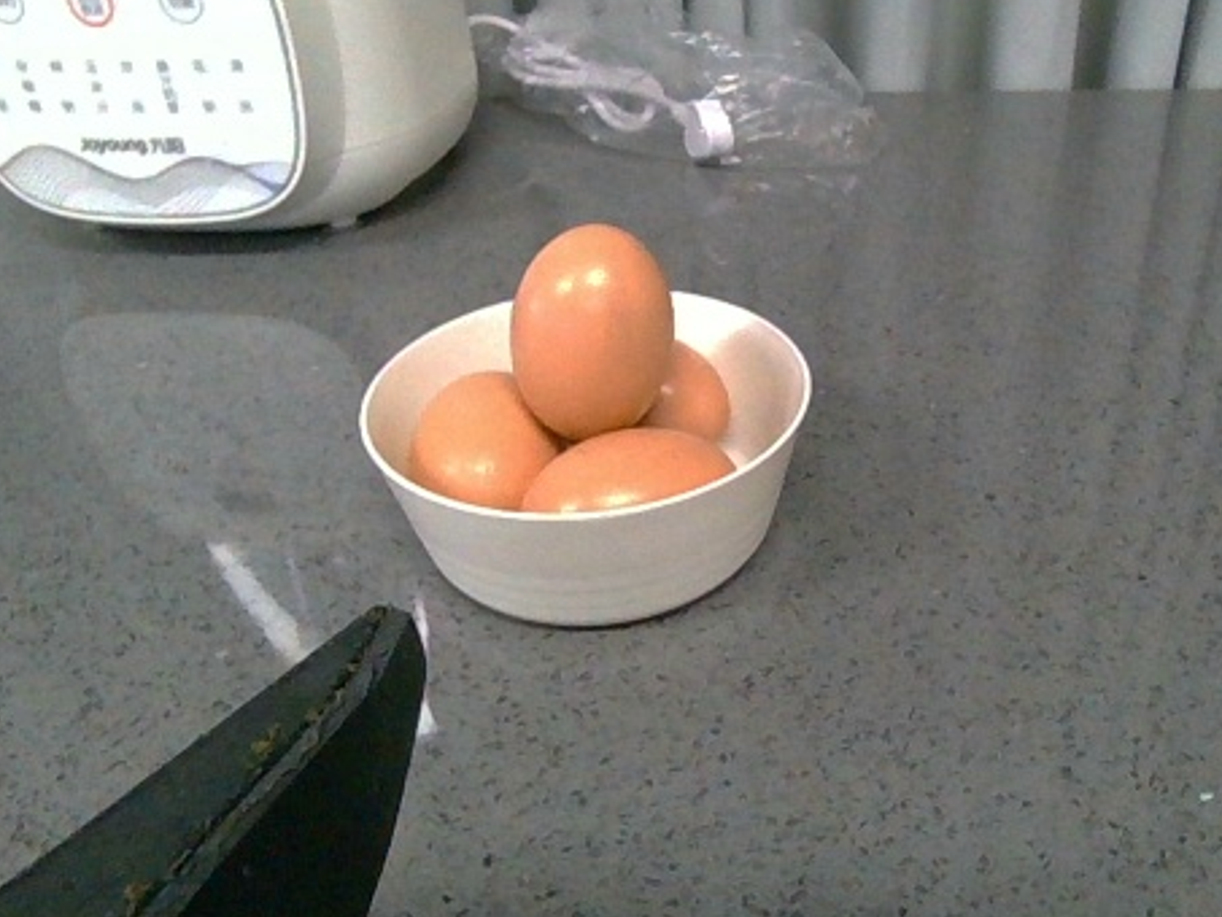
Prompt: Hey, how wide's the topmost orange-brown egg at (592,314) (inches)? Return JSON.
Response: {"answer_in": 1.6}

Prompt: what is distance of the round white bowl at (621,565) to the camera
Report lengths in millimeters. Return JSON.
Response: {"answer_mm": 250}

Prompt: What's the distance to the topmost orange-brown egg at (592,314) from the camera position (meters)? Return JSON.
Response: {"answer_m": 0.263}

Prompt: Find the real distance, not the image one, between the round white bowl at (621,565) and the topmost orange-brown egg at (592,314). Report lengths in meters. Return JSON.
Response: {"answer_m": 0.061}

